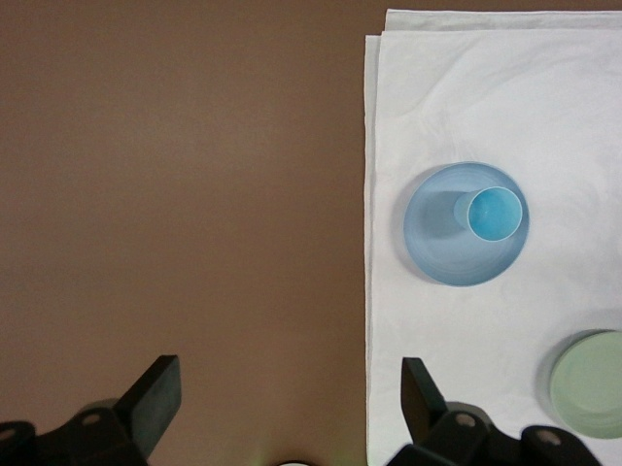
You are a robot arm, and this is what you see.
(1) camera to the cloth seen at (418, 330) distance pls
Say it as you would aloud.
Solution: six hundred thirty-six millimetres
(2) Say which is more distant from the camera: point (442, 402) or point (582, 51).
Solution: point (582, 51)
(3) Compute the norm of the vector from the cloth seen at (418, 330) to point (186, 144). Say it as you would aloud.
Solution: four hundred ninety millimetres
